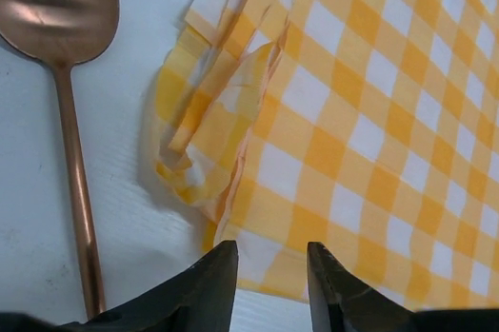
How far ahead of your fingertips is the copper spoon at (x=75, y=166), counting only the way the gripper faces?
Answer: Roughly 0.029 m.
what's the side-to-side gap from the fingers to the copper spoon at (x=75, y=166)
Answer: 0.084 m to the left.
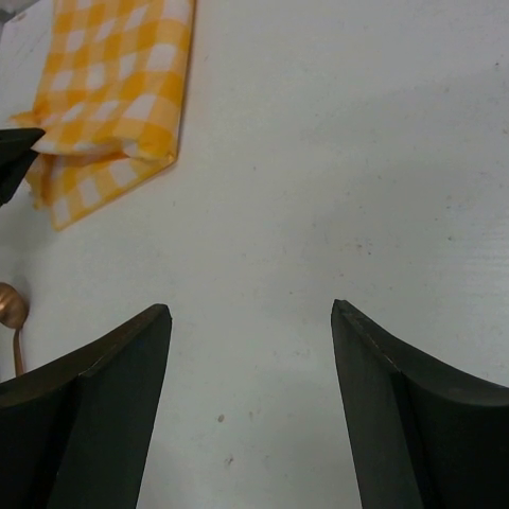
How far ahead of your fingertips is the spoon at (x=6, y=308), counting only the way the gripper faces?
Answer: Roughly 0.156 m.
what's the side-to-side gap from the fingers to the spoon at (x=6, y=308)
Answer: 0.261 m to the left.
